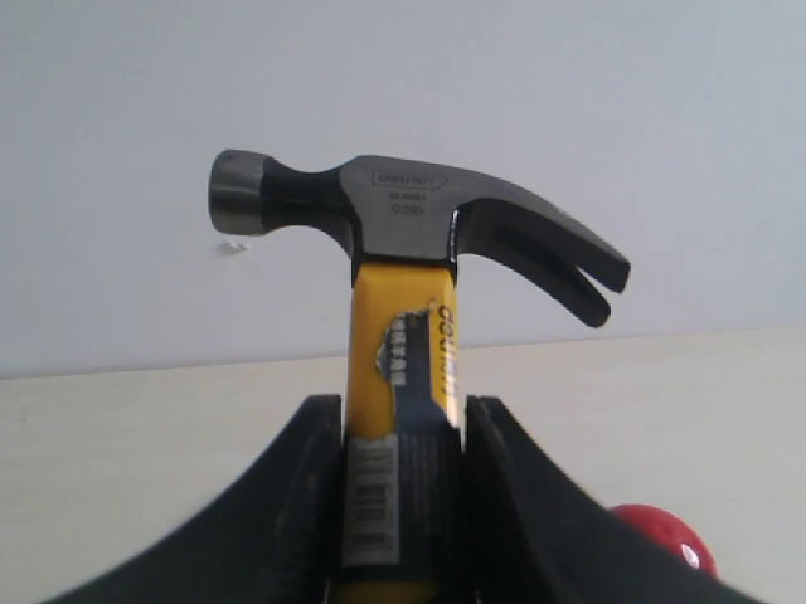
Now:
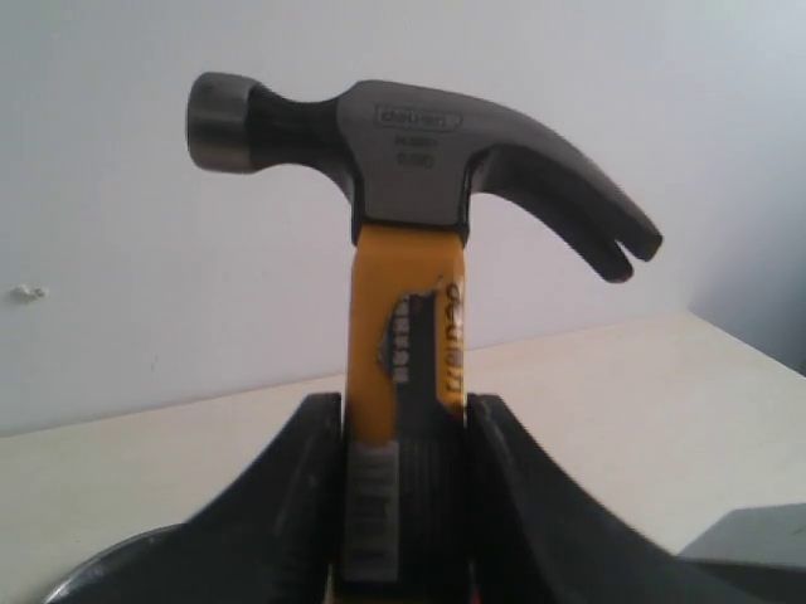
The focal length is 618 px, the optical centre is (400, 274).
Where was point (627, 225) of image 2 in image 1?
moved
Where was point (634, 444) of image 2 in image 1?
[783, 459]
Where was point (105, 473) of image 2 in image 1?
[280, 416]
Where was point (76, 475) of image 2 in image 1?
[257, 414]
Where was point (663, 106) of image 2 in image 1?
out of view
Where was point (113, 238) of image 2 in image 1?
hidden
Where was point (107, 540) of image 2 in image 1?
hidden
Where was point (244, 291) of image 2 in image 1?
hidden
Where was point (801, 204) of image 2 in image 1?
out of view
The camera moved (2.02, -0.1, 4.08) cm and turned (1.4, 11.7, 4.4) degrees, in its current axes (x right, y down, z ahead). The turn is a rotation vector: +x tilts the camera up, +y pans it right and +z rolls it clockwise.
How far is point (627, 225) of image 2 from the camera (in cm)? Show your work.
Same point in image 1: it moved, so can't triangulate
Depth ~ 13.5 cm
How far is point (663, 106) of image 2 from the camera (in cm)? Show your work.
Same point in image 1: out of view, so can't triangulate
Depth ~ 73.6 cm
